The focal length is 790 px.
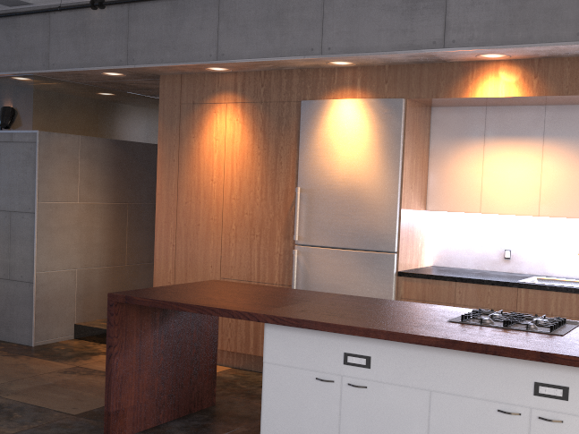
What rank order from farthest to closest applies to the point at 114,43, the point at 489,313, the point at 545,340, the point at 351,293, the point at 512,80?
the point at 114,43, the point at 351,293, the point at 512,80, the point at 489,313, the point at 545,340

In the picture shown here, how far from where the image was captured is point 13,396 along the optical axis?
6050mm

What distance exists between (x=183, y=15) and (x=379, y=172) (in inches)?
86.3

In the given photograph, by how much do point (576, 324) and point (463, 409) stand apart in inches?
39.1

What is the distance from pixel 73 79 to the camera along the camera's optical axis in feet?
27.2

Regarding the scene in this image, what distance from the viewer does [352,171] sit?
657cm

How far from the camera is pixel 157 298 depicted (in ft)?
16.1

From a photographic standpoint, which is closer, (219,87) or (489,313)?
(489,313)

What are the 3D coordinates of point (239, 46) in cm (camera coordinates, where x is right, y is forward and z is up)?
(-42, 662, 141)

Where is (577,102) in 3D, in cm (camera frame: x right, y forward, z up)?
(222, 610, 88)

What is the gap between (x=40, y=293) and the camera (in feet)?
26.2

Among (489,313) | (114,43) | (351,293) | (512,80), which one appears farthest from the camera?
(114,43)

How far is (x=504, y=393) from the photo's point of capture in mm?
3872

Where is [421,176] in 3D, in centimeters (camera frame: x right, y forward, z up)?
(112, 675, 34)

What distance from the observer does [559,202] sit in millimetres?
6307

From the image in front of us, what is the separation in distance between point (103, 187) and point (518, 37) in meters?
4.90

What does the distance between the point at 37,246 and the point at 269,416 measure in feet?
13.8

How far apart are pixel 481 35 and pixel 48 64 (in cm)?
428

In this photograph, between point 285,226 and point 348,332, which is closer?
point 348,332

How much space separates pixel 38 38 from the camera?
7.83 m

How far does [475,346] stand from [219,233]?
387 centimetres

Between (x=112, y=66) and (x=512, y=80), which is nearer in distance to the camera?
(x=512, y=80)

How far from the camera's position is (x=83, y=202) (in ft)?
27.6
